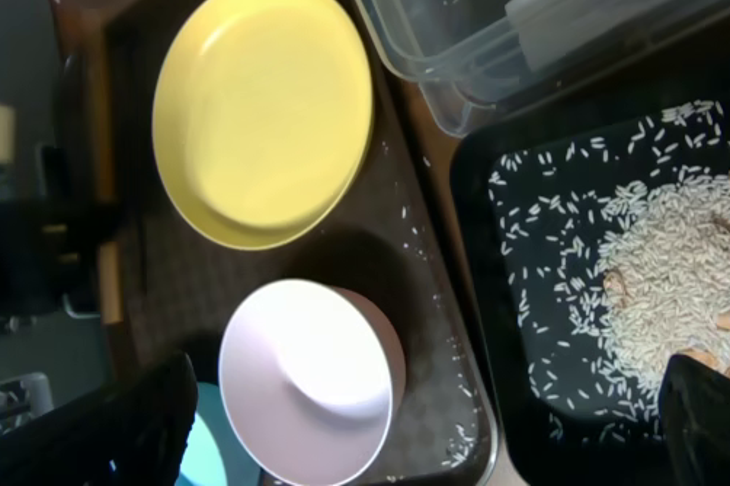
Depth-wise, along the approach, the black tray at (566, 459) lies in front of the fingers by 0.106 meters.
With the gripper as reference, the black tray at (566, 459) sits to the right.
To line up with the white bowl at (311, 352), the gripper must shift left.
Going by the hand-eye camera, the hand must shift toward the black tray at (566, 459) down.
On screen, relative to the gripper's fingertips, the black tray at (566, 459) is lower.
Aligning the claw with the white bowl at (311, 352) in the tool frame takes 0.074 meters to the left and 0.138 meters down.
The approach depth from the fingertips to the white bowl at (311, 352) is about 0.176 meters.
